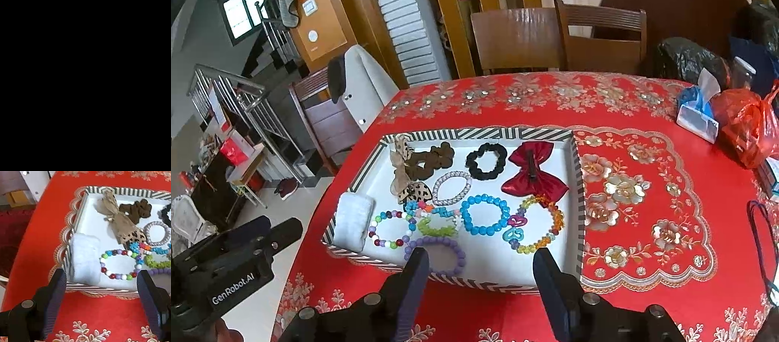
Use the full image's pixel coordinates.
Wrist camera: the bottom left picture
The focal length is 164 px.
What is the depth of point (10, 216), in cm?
82.4
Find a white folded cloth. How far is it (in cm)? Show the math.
Pixel: (84, 259)
Edges: (84, 234), (85, 284)
Span in the image = sqrt((85 - 84)^2 + (284 - 234)^2) = 50 px
Real span: about 7.9 cm
Depth = focal length * real span / span in the image = 164 * 7.9 / 50 = 25.9 cm
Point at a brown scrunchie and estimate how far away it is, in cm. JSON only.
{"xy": [136, 210], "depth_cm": 33.5}
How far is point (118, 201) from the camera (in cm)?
37.2
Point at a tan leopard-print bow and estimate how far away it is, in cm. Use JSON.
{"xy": [121, 223], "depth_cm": 29.7}
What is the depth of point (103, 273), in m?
0.267
